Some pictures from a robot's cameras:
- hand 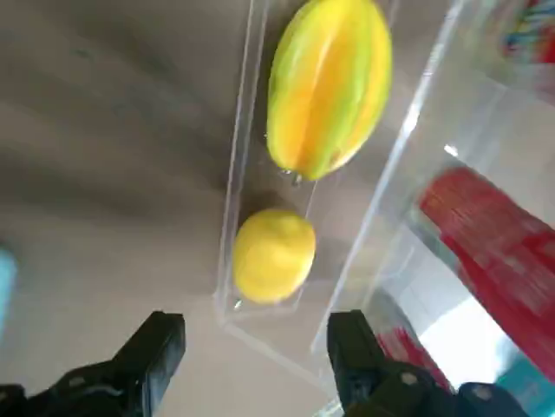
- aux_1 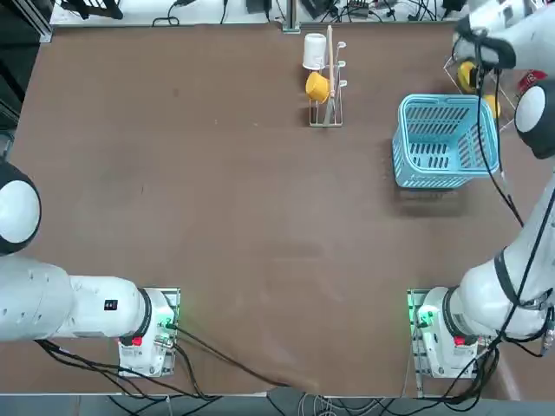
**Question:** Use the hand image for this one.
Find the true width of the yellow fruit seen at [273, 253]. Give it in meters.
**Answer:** 0.065 m

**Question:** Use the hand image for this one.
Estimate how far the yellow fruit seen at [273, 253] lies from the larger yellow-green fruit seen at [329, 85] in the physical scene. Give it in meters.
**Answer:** 0.125 m

